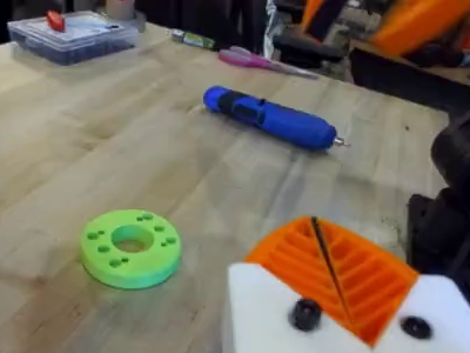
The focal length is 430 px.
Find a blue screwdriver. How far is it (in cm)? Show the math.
Pixel: (297, 127)
Endpoints: (205, 92), (344, 145)
Apparent size = √((344 − 205)² + (145 − 92)²) = 149 px
Actual size ≈ 22.7 cm
Distance from the camera = focal length × actual size ÷ apparent size = 430 × 22.7 ÷ 149 = 65.5 cm
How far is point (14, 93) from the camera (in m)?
0.603
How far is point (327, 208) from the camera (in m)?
0.510
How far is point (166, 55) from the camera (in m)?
0.831
